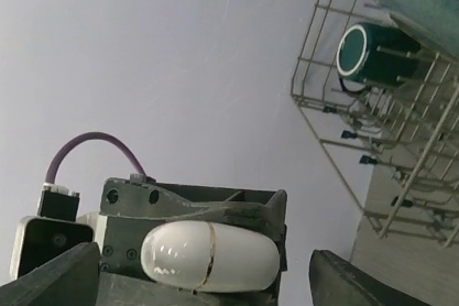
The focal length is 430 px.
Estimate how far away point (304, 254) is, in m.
0.831
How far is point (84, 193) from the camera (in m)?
0.761
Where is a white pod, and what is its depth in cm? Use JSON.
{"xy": [207, 257], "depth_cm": 13.7}
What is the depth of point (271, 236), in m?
0.161
